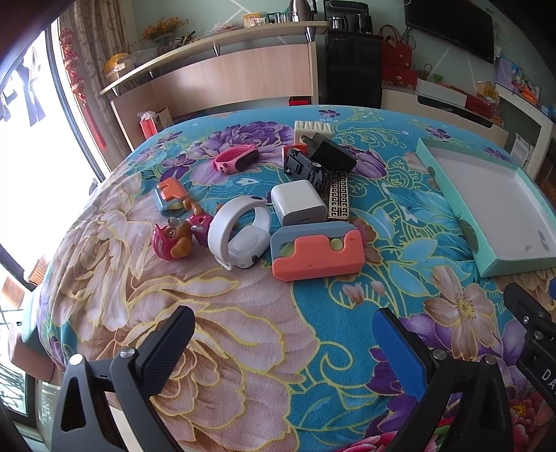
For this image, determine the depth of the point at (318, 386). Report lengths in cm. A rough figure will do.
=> about 11 centimetres
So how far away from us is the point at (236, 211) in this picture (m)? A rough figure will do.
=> about 0.16 metres
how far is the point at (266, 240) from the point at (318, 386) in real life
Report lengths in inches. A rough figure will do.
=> about 5 inches
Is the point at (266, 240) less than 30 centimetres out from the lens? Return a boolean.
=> true
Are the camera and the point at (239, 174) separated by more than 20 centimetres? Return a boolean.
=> true
